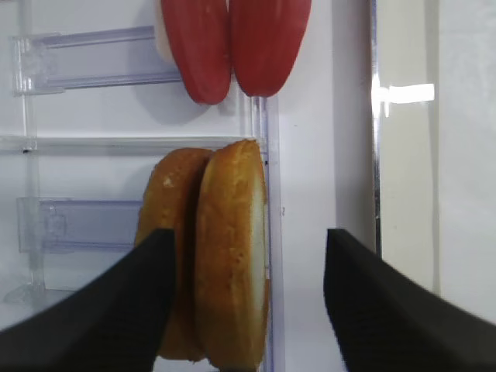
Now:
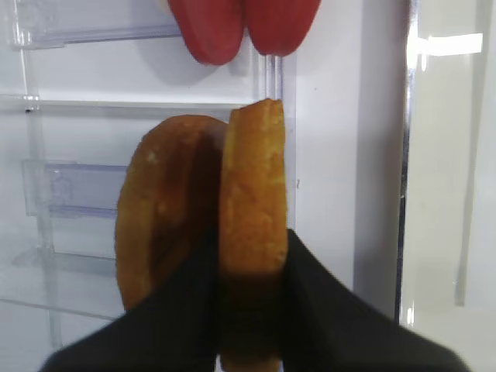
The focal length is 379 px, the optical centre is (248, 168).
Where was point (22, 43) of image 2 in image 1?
[24, 90]
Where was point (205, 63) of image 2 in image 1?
[200, 102]
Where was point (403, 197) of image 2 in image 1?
[378, 217]
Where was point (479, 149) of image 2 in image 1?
[440, 175]
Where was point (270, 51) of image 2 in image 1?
[255, 93]
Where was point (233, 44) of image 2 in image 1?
[223, 87]
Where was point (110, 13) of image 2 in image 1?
[109, 62]
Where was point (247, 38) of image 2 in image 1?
[234, 82]
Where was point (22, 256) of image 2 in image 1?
[11, 294]
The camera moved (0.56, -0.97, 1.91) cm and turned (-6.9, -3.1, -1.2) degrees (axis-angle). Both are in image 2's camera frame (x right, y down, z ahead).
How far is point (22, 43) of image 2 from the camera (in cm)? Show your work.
Match in image 1: (24, 90)
Lens distortion: small
Corrected for the turn = (24, 90) rotated by (6.9, 3.1, 1.2) degrees = (46, 40)
Parallax in x = 46 − 22 = 24 px
Pixels from centre = 46 − 248 = -202 px
Depth = (focal length × move right − pixels from centre × move ahead) ÷ parallax = (379 × 0.56 − (-202) × 1.91) ÷ 24 = (212.24 − (-385.82)) ÷ 24 = 598.06 ÷ 24 = 24.9 cm
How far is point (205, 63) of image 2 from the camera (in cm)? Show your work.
Match in image 1: (200, 102)
Lens distortion: small
Corrected for the turn = (200, 102) rotated by (6.9, 3.1, 1.2) degrees = (222, 53)
Parallax in x = 222 − 205 = 17 px
Pixels from centre = 222 − 248 = -26 px
Depth = (focal length × move right − pixels from centre × move ahead) ÷ parallax = (379 × 0.56 − (-26) × 1.91) ÷ 17 = (212.24 − (-49.66)) ÷ 17 = 261.9 ÷ 17 = 15.4 cm
